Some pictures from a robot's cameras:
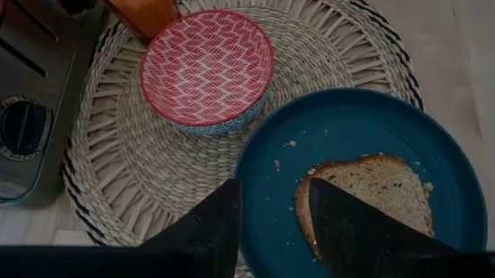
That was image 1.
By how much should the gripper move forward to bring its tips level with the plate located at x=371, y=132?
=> Projected onto the approach axis, the distance from the fingertips to the plate located at x=371, y=132 comes to 6.5 inches.
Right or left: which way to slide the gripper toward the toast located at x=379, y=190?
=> From the hand's current position, the toast located at x=379, y=190 is to the right.
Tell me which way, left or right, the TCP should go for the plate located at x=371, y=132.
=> To center on the plate located at x=371, y=132, the arm must translate right.
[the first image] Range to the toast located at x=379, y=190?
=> The estimated depth of the toast located at x=379, y=190 from the camera is 10.0 inches.
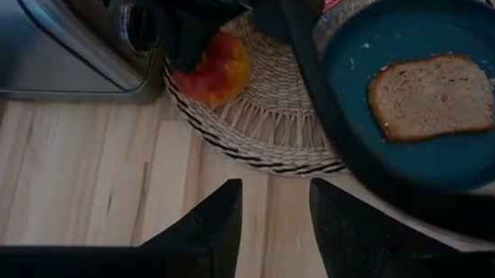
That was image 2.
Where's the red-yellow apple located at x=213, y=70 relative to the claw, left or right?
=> For alignment with the red-yellow apple located at x=213, y=70, the direction of travel is left.
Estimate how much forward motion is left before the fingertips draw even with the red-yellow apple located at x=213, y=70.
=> In the gripper's forward direction, the gap from the tips to the red-yellow apple located at x=213, y=70 measures 6.9 inches.
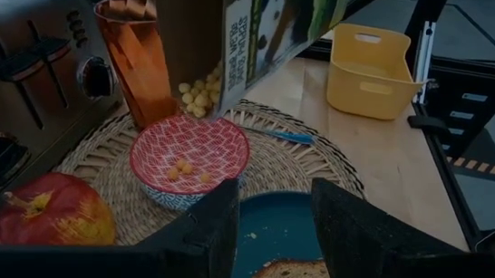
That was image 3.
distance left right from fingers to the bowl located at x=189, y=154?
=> Lining my fingers up with the bowl located at x=189, y=154 takes a sideways move of 3.3 inches left.
